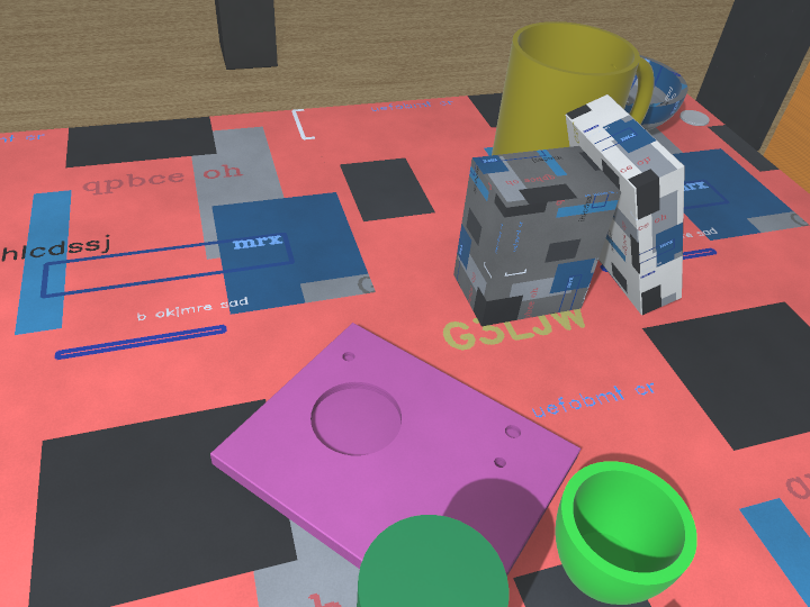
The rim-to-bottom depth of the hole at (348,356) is 0.3 centimetres.
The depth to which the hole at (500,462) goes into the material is 0.5 centimetres.
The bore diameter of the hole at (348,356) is 0.6 centimetres.
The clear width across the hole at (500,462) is 0.5 centimetres.
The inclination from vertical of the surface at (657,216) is 0 degrees.
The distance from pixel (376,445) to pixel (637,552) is 11.5 centimetres.
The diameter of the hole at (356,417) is 4.1 centimetres.
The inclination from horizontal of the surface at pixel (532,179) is 0 degrees.
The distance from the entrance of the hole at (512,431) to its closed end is 0.3 centimetres.
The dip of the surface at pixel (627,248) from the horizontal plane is 68 degrees.
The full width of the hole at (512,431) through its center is 0.7 centimetres.
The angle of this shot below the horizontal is 44 degrees.
